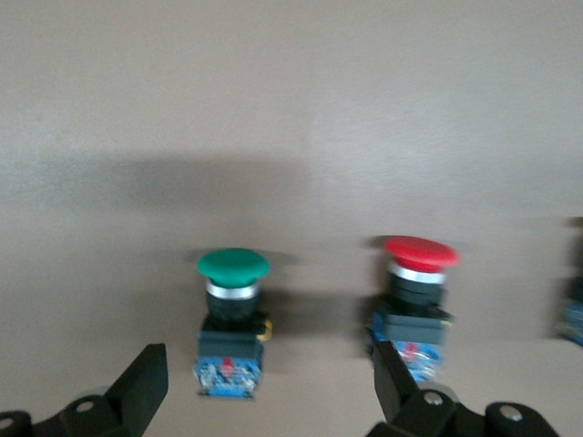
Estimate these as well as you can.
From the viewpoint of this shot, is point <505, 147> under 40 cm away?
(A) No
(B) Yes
(B) Yes
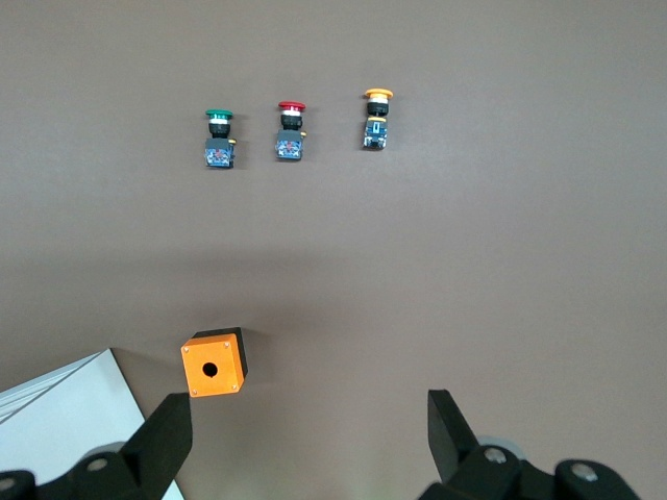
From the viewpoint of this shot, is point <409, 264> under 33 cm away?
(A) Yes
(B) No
(B) No
